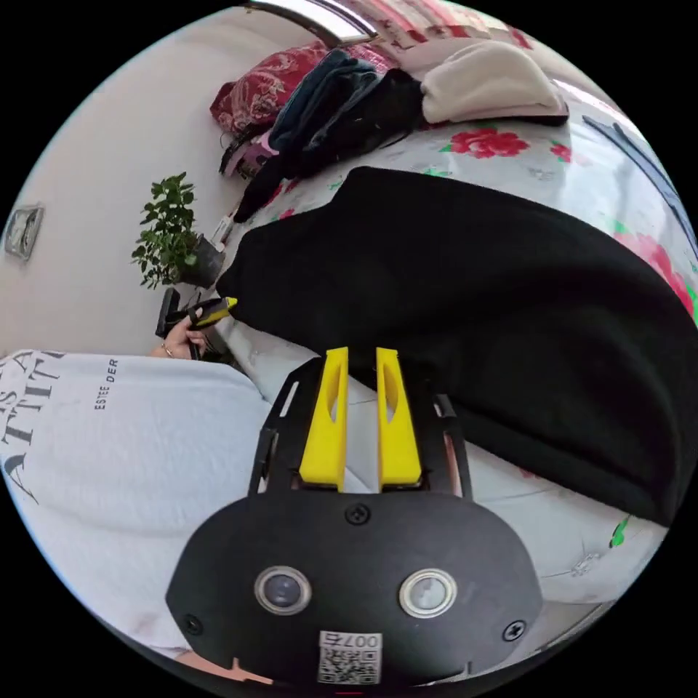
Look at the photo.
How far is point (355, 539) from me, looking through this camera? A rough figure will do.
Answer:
4 cm
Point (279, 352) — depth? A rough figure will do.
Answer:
32 cm
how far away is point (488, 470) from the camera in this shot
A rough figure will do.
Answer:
13 cm
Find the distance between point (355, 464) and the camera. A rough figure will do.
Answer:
20 cm
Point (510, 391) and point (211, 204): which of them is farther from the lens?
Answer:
Point (211, 204)
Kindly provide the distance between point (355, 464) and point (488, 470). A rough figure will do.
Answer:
13 cm
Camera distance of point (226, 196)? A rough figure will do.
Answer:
78 cm
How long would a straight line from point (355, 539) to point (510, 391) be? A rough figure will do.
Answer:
15 cm
